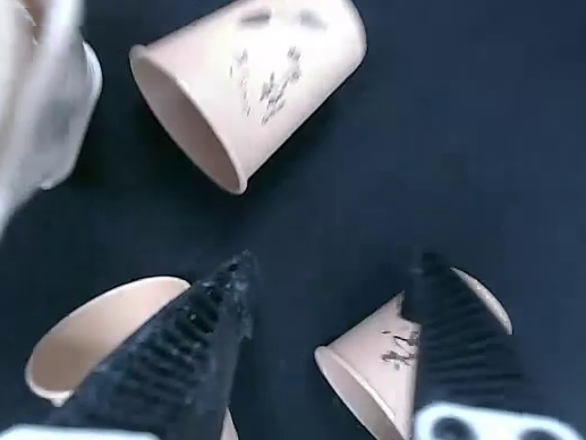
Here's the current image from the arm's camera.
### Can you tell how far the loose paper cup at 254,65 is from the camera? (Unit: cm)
20 centimeters

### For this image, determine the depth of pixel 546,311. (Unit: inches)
14 inches

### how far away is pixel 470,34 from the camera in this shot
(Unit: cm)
30 centimeters

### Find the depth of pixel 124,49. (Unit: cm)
24 centimeters

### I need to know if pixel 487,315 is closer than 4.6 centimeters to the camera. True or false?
false

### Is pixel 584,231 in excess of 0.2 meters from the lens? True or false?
true

